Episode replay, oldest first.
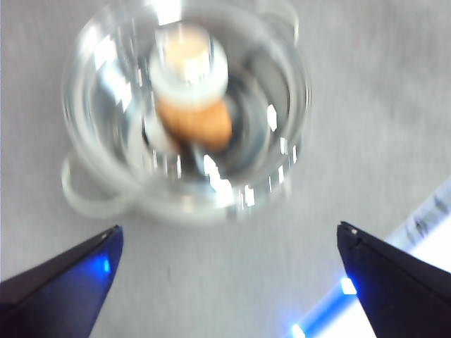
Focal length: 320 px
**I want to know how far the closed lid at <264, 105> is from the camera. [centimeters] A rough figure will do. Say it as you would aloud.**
Forty-two centimetres.

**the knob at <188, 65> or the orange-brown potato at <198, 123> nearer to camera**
The knob.

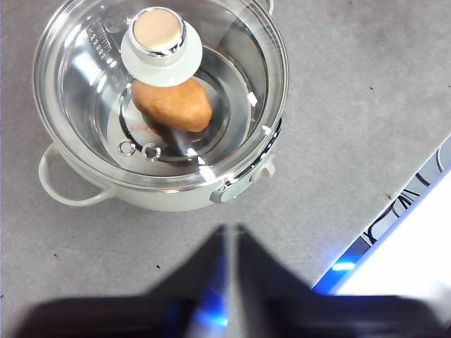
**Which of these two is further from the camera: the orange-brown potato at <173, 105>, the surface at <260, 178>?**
The surface at <260, 178>.

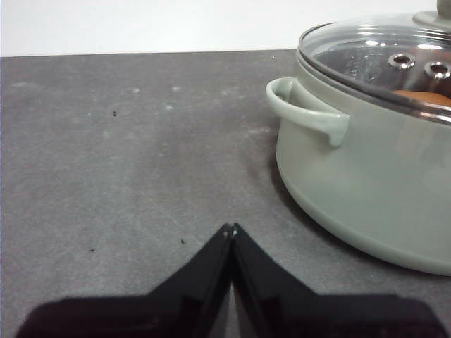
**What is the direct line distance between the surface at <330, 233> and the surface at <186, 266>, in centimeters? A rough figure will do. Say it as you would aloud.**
Twenty-two centimetres.

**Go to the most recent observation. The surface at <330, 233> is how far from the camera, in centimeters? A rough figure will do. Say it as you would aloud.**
Twenty-nine centimetres.

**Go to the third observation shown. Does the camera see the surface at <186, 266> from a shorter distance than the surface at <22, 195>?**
Yep.

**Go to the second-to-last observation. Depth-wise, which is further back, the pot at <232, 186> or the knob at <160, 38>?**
The pot.

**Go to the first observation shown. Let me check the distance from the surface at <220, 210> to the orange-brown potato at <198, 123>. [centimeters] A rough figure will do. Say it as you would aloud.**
Ten centimetres.

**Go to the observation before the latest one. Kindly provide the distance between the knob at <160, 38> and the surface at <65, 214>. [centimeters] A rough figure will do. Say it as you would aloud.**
Twenty-seven centimetres.

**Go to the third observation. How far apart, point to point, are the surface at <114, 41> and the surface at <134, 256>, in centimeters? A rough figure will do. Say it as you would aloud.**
Fifty-six centimetres.

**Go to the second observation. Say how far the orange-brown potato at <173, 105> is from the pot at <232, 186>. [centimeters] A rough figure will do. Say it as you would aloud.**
Eleven centimetres.

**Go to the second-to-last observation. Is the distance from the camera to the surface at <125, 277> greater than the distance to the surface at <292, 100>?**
Nope.

